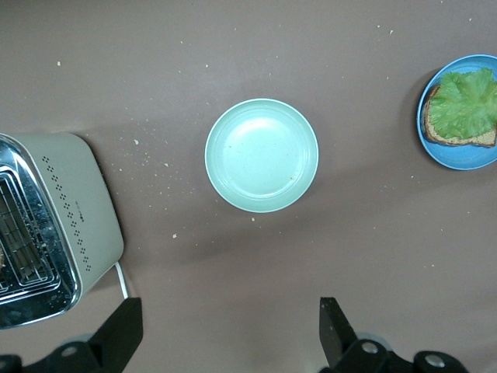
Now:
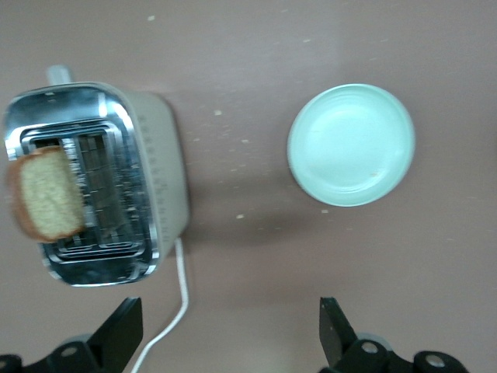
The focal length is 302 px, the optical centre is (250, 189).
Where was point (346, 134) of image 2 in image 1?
[258, 144]
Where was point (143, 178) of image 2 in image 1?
[48, 214]
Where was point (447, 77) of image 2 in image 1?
[339, 81]
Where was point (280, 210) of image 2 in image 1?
[211, 225]
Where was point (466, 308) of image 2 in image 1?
[402, 289]
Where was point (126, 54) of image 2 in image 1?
[39, 99]
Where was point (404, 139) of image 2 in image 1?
[310, 142]
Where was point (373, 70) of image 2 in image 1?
[272, 84]
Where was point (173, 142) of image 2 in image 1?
[94, 175]
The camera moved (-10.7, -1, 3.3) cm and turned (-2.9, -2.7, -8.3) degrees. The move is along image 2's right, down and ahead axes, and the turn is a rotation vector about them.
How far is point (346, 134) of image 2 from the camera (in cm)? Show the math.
Match in image 1: (258, 144)
Lens distortion: small
Corrected for the turn = (258, 144) rotated by (2.9, 2.7, 8.3) degrees = (280, 131)
Parallax in x = 280 - 346 = -66 px
Pixels from centre = 280 - 250 = 30 px
Depth = (focal length · move right - pixels from centre · move ahead) / parallax = (302 · (-10.7) - 30 · 3.3) / (-66) = (-3231.4 - 99) / (-66) = -3330.4 / (-66) = 50.5 cm
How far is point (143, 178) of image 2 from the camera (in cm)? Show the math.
Match in image 1: (48, 214)
Lens distortion: small
Corrected for the turn = (48, 214) rotated by (2.9, 2.7, 8.3) degrees = (68, 171)
Parallax in x = 68 - 143 = -75 px
Pixels from centre = 68 - 250 = -182 px
Depth = (focal length · move right - pixels from centre · move ahead) / parallax = (302 · (-10.7) - (-182) · 3.3) / (-75) = (-3231.4 - (-600.6)) / (-75) = -2630.8 / (-75) = 35.1 cm
